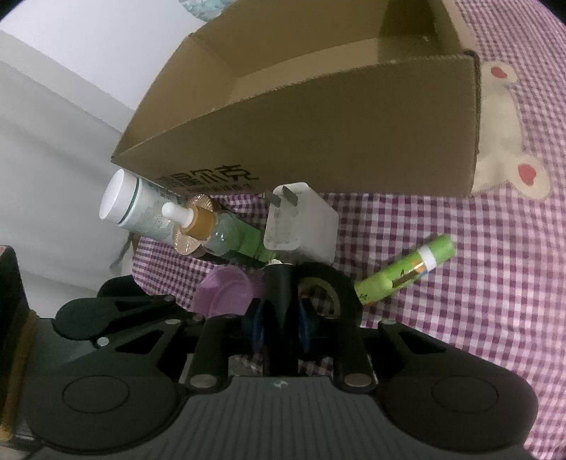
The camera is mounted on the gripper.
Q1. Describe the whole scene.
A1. An open brown cardboard box sits on a purple and white checked cloth. In front of it is a jumble of small items, including little bottles, a white plug-like block, a bright green tube-shaped object and some dark round pieces. A black gripper comes in from the bottom of the view, with an upright black object between its jaws.

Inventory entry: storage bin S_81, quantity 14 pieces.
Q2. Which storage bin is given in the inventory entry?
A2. The storage bin is S_81.

Q3. distance from camera to the checked cloth at (x=460, y=282)? In cm, please.
A3. 13.7

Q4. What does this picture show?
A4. A black gripper reaches into a cluster of small household items lying on a checked cloth beside an open cardboard box.

